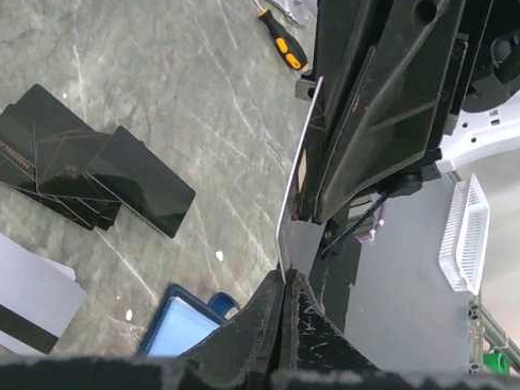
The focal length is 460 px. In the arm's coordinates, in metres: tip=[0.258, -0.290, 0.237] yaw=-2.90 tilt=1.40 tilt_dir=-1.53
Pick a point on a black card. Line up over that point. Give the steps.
Black card: at (128, 170)
Where the gripper would land: (31, 350)
Gap right in the image ≈ 0.034 m
Gap up in the image ≈ 0.142 m
Image right, in the arm's axes = (cos(yaw), sin(yaw)) = (cos(-2.90), sin(-2.90)) = (-0.971, -0.239)
Image up, in the arm's axes = (-sin(yaw), cos(yaw)) = (0.239, -0.971)
Move = gap right × image right + gap up × image up = 0.034 × (-0.971, -0.239) + 0.142 × (0.239, -0.971) = (0.001, -0.146) m
Target = tip + move = (0.258, -0.290) + (0.001, -0.146) = (0.259, -0.436) m
Length of the move = √(0.001² + (-0.146)²) = 0.146 m
Lined up before the move (within 0.02 m)? 0.146 ≥ 0.02, so no
